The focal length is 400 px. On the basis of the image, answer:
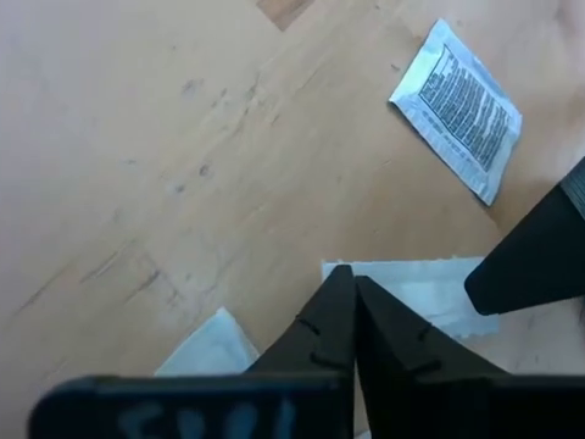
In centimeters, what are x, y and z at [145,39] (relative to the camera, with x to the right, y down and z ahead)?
(-3.6, -4.4, 9.8)

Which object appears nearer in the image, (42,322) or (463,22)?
(42,322)

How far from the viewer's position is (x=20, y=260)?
0.08 meters

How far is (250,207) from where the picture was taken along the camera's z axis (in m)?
0.10

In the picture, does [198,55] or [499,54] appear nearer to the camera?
[198,55]

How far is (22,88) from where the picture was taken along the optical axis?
8.6 centimetres

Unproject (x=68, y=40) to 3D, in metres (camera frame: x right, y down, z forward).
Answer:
(-0.050, -0.040, 0.091)

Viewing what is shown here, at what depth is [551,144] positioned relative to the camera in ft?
0.55

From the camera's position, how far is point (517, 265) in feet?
0.34

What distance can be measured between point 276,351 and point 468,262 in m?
0.10

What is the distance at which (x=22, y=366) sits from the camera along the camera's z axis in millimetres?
78

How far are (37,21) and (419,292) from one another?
0.12m

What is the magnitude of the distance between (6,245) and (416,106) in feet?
0.40

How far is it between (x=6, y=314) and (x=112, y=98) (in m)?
0.05

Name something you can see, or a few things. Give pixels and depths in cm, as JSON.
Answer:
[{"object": "plain white packet", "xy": [423, 289], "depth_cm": 12.4}]

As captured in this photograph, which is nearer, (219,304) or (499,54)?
(219,304)

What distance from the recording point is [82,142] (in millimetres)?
89

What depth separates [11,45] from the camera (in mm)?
86
